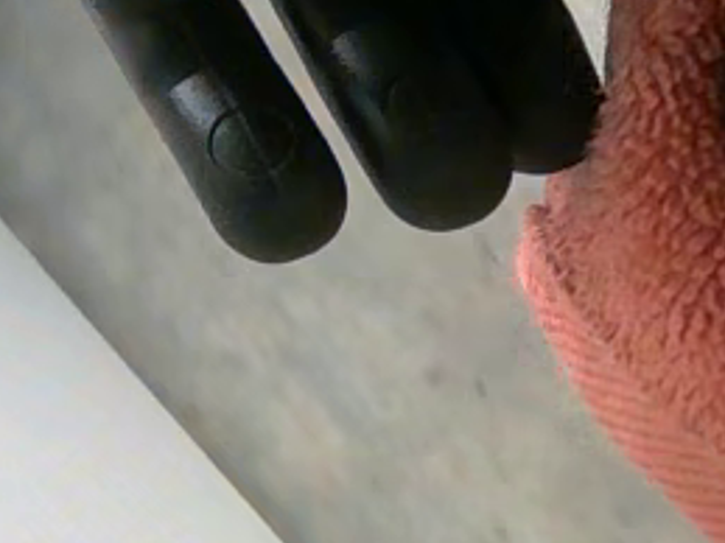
Tell me how far into the scene the spot at pixel x=309, y=323 sits, measured from the camera.
Options: 165 cm | 357 cm | 36 cm | 77 cm
77 cm
Which object, the spot at pixel x=424, y=356 or the spot at pixel x=51, y=43, has more distance to the camera?
Options: the spot at pixel x=424, y=356 | the spot at pixel x=51, y=43
the spot at pixel x=51, y=43
From the camera, how far is the spot at pixel x=426, y=494?
Options: 40 cm | 24 cm | 67 cm
67 cm
How far off is the spot at pixel x=188, y=460 from whoever took this picture?
Options: 75 cm | 34 cm | 51 cm
75 cm
I'm checking: the spot at pixel x=46, y=510 further than 80 cm from the camera?
Options: No | Yes
No
